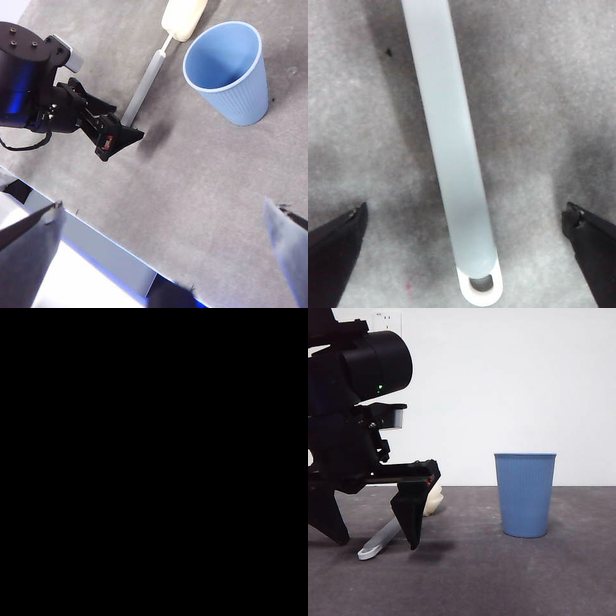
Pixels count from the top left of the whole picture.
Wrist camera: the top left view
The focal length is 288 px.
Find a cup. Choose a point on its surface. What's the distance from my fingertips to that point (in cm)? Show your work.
Where the fingertips would meet: pixel (167, 209), depth ≈ 13.4 cm
Cup: pixel (226, 71), depth ≈ 36.4 cm
Forward = object depth - fingertip depth = 36.4 - 13.4 = 23.0 cm
Right of the fingertips ≈ 7.5 cm
Down from the fingertips ≈ -12.8 cm
Straight-line distance = √(forward² + right² + down²) = √(23.0² + 7.5² + (-12.8)²) = 27.4 cm
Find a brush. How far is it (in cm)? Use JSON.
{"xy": [146, 83], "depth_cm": 47.1}
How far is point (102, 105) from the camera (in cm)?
43.3
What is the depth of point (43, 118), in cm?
34.5
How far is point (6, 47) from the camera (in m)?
0.274
